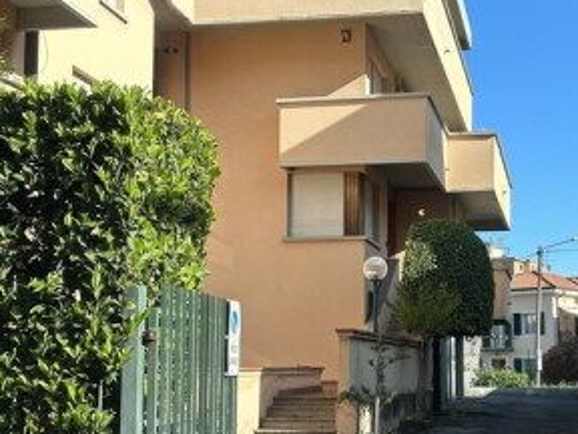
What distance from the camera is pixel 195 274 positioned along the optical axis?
611 cm

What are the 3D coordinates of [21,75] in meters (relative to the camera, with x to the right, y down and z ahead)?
(-3.16, -1.67, 12.18)

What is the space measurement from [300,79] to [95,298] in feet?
50.4

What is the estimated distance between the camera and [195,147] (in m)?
6.17

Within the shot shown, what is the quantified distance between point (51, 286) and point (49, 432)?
764 millimetres

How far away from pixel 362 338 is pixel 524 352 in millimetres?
60203

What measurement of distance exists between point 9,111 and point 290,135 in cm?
1394

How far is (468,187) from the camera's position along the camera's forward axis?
2439 cm

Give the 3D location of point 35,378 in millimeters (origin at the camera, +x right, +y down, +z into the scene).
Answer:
(-1299, 835, 5189)

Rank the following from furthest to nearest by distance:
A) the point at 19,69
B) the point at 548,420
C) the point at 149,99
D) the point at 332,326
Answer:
the point at 548,420 → the point at 332,326 → the point at 19,69 → the point at 149,99

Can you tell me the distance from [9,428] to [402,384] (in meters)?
15.7

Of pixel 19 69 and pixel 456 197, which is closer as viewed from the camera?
pixel 19 69

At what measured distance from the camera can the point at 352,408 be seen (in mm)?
16854

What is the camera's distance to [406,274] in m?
20.9

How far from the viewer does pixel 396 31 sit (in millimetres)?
20284

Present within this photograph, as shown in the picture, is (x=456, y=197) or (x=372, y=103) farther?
(x=456, y=197)

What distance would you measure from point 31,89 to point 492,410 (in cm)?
2340

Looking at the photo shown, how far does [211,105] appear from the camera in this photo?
67.6 feet

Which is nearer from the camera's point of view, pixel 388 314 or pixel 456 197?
pixel 388 314

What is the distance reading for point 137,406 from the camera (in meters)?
5.14

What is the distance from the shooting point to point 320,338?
62.7ft

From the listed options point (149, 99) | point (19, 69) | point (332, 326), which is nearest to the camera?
point (149, 99)

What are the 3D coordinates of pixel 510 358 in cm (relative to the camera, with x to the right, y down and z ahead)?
(1717, 1096, 7466)
